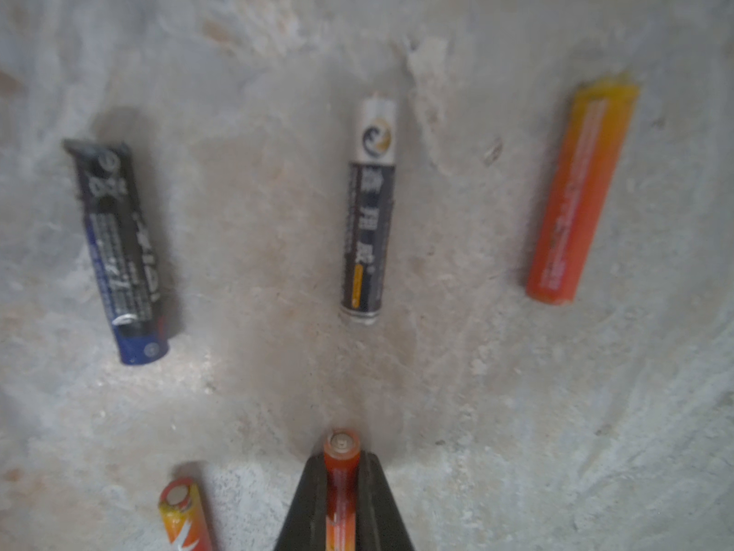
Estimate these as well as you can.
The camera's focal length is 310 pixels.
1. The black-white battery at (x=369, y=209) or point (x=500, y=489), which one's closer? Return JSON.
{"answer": "black-white battery at (x=369, y=209)"}
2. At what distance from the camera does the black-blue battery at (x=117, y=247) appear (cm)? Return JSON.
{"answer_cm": 5.8}
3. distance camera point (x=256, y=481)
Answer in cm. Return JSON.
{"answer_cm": 9.2}
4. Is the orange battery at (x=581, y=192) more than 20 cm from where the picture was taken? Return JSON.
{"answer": false}
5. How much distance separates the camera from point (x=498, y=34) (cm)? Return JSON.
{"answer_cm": 6.7}
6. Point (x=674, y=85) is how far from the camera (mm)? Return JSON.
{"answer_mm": 77}
